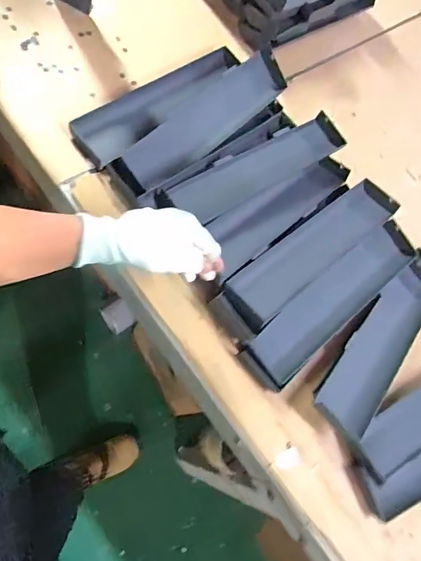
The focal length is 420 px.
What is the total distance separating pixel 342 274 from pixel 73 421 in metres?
0.903

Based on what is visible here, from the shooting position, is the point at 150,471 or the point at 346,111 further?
the point at 150,471

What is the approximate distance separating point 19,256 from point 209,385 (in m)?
0.331

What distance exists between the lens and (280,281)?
1.973ft

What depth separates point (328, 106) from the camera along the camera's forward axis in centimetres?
81.2

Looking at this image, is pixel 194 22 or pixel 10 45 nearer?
pixel 10 45

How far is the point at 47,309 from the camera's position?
123.4 cm

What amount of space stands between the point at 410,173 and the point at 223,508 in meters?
1.019

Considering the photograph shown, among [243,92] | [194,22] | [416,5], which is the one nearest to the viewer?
[243,92]

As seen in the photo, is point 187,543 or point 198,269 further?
point 187,543

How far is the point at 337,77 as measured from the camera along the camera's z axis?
83.1 cm

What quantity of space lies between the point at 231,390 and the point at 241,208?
0.264 m

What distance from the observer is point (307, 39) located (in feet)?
2.663

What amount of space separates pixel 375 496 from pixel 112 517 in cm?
93.3

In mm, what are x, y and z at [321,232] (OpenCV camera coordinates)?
(172, -74, 648)

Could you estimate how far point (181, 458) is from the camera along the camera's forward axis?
1.209 meters

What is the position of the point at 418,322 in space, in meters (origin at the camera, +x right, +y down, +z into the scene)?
(0.337, 0.068, 0.680)

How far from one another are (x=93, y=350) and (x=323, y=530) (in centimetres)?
86.4

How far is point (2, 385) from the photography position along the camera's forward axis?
3.880 ft

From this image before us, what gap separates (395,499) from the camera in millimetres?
572

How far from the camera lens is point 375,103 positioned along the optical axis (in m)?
0.835

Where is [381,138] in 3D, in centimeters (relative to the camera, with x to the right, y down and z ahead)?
(33.2, -27.5, 81.6)

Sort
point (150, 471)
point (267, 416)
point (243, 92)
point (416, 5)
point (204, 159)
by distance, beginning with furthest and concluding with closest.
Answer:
point (150, 471) > point (416, 5) > point (243, 92) > point (204, 159) > point (267, 416)
